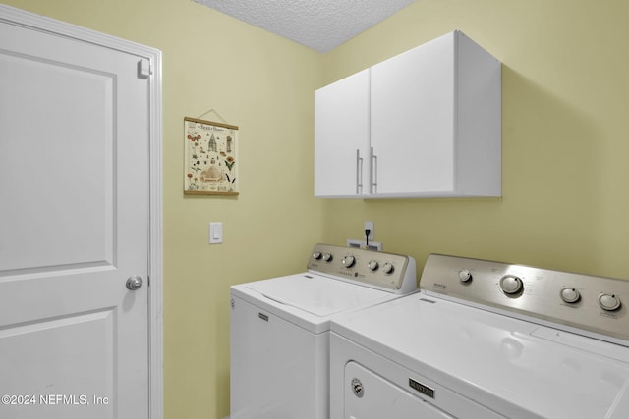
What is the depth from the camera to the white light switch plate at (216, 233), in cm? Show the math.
Edges: (216, 222), (216, 244)
True size parallel to the image plane ≈ 13.0 cm
Size in the image = 244 - 222 = 22 px
Focal length ≈ 330 px
Distance = focal length * true size / size in the image = 330 * 13.0 / 22 = 195.0 cm
